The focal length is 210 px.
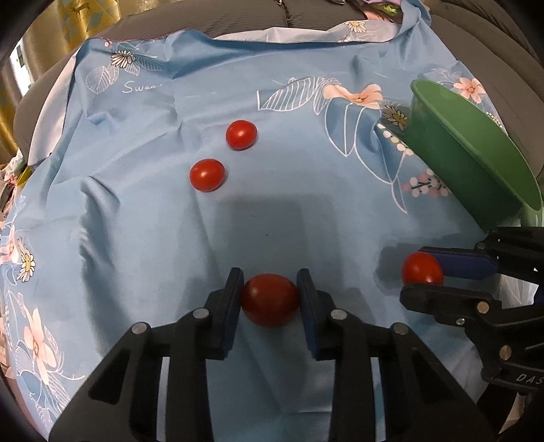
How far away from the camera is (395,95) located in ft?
0.888

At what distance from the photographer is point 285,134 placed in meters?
0.198

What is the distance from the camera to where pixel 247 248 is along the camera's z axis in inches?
5.60

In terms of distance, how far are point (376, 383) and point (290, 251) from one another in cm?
10.8

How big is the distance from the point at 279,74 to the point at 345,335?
0.353m

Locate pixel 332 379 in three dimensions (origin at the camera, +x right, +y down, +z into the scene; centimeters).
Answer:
(3.6, 9.5, 9.6)

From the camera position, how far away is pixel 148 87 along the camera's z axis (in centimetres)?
30.4

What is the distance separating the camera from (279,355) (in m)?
0.106

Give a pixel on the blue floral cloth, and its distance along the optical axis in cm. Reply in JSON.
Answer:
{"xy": [142, 211], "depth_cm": 15.6}

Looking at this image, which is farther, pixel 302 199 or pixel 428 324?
pixel 302 199

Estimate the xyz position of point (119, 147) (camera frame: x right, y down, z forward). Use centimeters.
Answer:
(-16.0, -7.8, 16.4)

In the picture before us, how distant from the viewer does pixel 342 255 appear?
138 mm

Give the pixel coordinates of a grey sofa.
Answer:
[306,17]

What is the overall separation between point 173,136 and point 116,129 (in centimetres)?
14.4

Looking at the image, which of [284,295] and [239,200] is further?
[239,200]

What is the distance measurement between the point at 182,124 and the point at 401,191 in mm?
209

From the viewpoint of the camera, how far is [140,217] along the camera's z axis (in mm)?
153

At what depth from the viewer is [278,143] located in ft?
0.635

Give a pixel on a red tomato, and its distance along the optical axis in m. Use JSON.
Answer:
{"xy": [271, 299], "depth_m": 0.098}

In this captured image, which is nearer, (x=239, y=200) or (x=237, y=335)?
(x=237, y=335)
